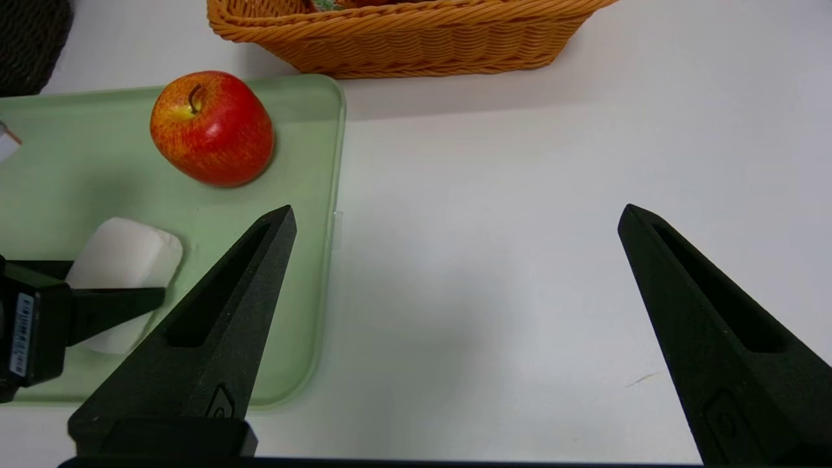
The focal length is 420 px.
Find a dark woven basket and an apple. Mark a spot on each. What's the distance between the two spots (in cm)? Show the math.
Dark woven basket: pixel (36, 20), depth ≈ 40.1 cm
Apple: pixel (212, 132), depth ≈ 27.8 cm
Gap across the image ≈ 26.8 cm
Depth gap = 40.1 − 27.8 = 12.3 cm
Straight-line distance = √(gap across the image² + depth gap²) = √(26.8² + 12.3²) = 29.5 cm
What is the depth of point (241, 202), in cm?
33.0
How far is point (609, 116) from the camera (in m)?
0.324
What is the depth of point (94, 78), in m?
0.409
